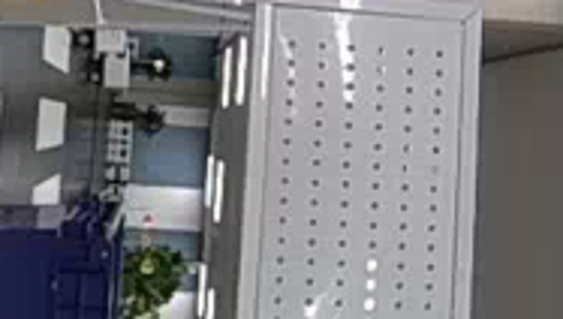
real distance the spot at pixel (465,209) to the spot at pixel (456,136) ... 7.0 centimeters
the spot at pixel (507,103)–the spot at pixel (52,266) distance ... 230.1 centimeters
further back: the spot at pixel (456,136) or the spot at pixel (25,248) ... the spot at pixel (25,248)
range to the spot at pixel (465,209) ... 63.7 centimeters
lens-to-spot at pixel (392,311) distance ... 63.2 centimeters
